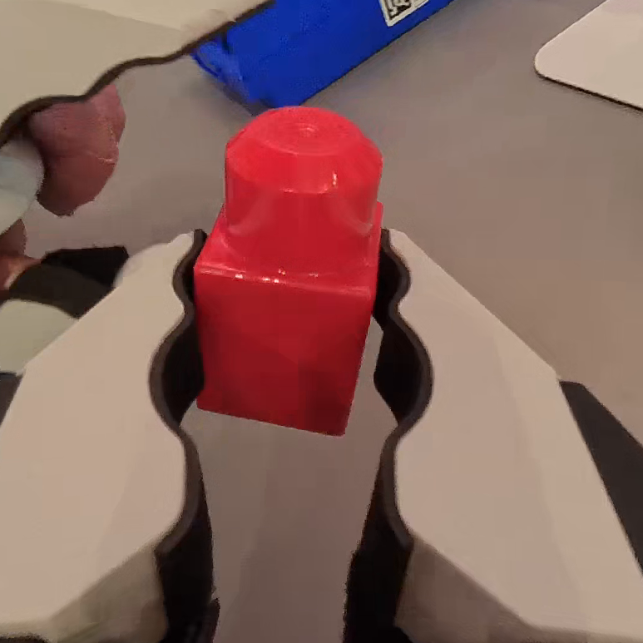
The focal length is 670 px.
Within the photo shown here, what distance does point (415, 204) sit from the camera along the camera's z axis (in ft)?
1.341

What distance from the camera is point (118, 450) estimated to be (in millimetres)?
80

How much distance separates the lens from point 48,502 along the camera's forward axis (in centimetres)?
7.3

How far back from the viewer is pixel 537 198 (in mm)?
371

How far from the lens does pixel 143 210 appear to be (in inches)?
21.35
